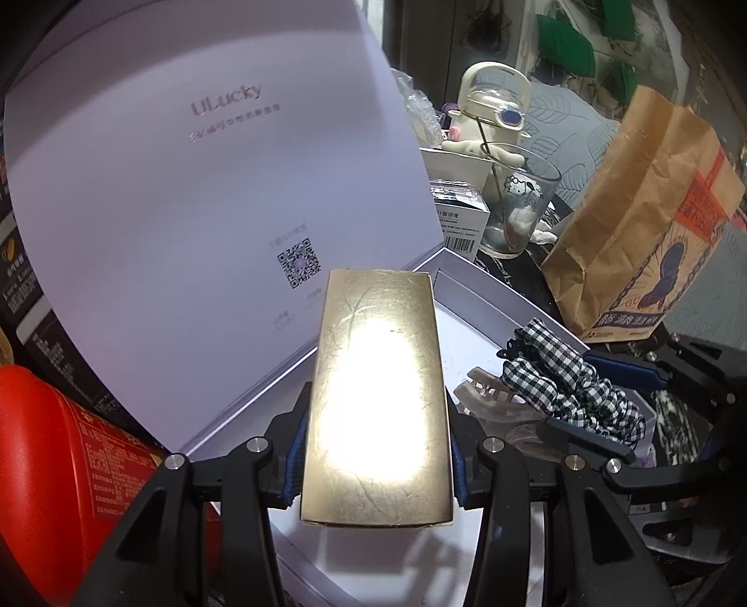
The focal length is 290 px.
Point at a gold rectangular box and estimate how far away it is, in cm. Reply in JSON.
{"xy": [377, 439], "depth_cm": 8.2}
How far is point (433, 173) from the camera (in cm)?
22.4
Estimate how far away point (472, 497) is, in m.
0.063
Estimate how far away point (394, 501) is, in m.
0.071
